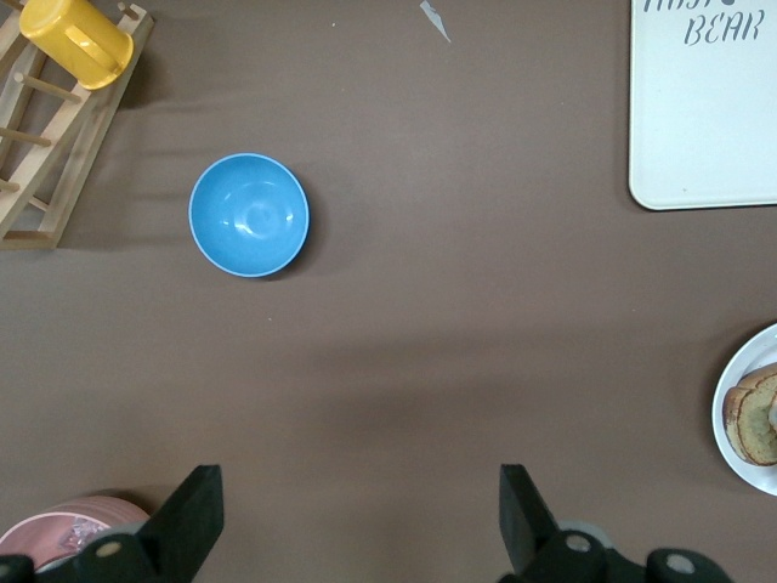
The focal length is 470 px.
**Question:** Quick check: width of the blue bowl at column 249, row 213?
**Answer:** Best guess: 12.9 centimeters.

